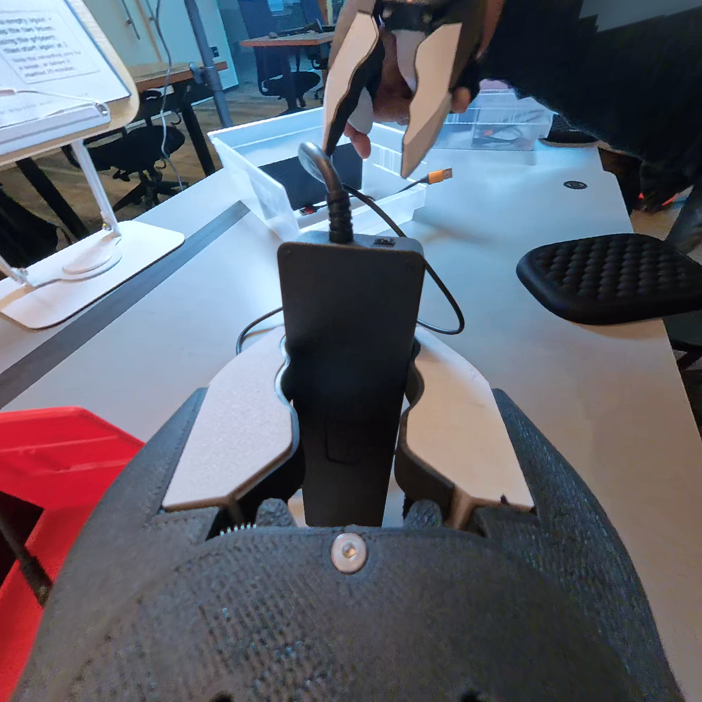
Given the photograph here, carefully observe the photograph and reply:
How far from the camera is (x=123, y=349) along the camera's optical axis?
316 millimetres

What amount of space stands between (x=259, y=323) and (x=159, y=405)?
0.123 m

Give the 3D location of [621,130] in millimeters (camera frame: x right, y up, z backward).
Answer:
(257, 209, -280)

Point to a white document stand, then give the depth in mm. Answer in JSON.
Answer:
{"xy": [87, 262], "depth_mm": 413}

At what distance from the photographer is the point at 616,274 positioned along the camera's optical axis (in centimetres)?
31.3

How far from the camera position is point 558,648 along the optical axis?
4.0cm

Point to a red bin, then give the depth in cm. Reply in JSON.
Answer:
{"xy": [57, 475], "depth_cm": 18.3}

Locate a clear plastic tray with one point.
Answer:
(265, 140)

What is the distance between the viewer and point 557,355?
27.5 centimetres

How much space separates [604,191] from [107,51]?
2.366 ft

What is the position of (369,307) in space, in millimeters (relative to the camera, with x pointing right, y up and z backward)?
(6, 14, -95)

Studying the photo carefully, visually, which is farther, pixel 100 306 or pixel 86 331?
pixel 100 306

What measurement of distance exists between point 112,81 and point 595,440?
0.631 metres

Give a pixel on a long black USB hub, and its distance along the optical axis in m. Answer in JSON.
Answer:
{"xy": [351, 323], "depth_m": 0.098}

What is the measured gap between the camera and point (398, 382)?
4.28 inches

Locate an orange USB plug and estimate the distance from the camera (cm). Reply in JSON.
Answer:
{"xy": [440, 175], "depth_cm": 40.6}

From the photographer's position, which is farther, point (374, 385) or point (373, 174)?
point (373, 174)

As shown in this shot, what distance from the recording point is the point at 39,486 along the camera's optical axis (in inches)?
7.44

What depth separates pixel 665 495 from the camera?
0.643 ft

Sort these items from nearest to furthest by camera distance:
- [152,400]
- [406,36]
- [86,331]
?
1. [406,36]
2. [152,400]
3. [86,331]

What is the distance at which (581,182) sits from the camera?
0.501 metres

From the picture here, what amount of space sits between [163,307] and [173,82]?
1893mm
